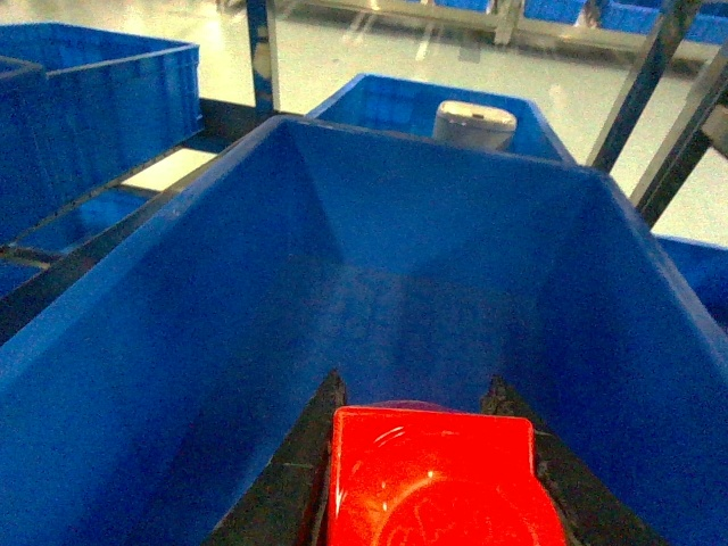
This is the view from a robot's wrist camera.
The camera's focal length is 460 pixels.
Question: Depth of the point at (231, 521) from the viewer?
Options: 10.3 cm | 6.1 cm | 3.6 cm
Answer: 6.1 cm

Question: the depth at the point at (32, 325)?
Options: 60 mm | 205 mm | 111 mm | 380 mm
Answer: 205 mm

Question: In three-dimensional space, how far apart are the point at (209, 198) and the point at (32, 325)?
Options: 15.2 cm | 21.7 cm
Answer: 15.2 cm

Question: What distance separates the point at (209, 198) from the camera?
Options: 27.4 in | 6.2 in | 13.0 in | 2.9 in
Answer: 13.0 in

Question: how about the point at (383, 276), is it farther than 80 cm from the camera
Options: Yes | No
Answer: No

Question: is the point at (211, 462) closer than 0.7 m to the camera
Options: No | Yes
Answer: Yes

